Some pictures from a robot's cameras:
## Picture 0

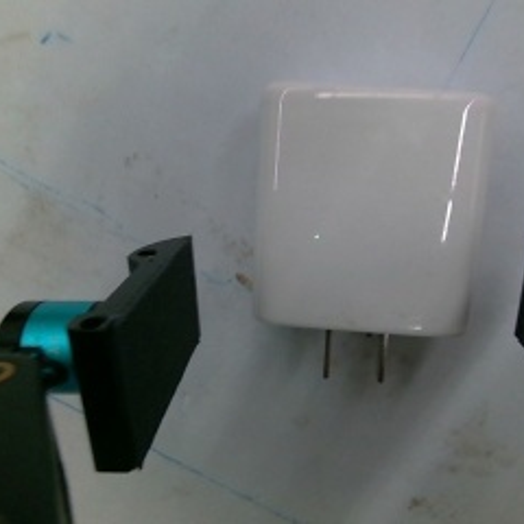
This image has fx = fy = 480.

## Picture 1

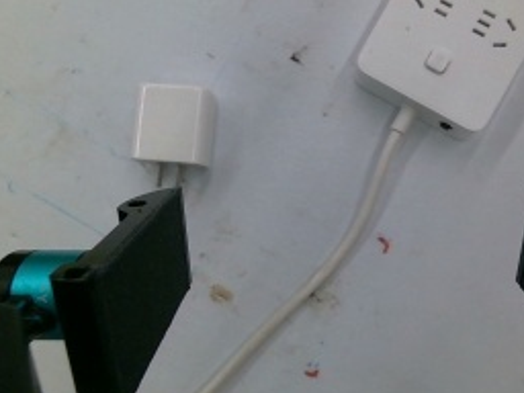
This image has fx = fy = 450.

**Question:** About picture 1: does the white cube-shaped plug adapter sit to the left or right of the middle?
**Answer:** left

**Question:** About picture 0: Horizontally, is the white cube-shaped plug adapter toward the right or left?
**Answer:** right

